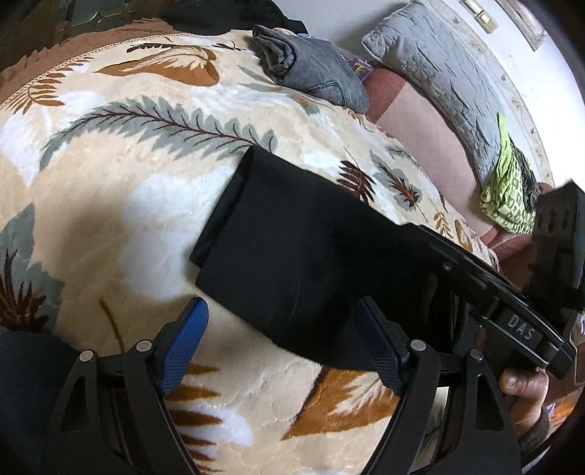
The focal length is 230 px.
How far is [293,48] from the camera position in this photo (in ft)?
0.89

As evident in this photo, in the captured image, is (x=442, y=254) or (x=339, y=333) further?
(x=339, y=333)

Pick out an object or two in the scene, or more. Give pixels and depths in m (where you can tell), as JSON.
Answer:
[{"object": "black pants", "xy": [293, 252], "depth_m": 0.144}, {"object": "grey quilted pillow", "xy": [435, 73]}, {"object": "cream blanket", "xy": [121, 205], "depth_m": 0.114}]

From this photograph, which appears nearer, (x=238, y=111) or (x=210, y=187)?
(x=210, y=187)

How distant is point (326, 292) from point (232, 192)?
93mm

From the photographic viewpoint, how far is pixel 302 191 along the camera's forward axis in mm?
157

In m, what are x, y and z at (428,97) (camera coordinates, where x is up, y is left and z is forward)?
(0.406, -0.425, 0.451)

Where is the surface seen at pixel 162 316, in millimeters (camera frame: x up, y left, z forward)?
(-42, 64, 105)

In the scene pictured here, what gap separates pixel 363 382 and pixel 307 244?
0.12 metres

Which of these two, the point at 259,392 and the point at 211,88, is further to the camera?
the point at 211,88

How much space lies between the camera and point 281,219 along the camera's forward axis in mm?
146

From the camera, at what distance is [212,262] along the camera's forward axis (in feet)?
0.38

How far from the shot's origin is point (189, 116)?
172mm

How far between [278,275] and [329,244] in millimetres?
45

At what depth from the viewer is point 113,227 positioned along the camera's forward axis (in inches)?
4.24

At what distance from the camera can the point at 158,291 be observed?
0.358 ft

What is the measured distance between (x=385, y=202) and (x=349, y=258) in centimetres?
16.8

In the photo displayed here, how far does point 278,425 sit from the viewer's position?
10.3cm
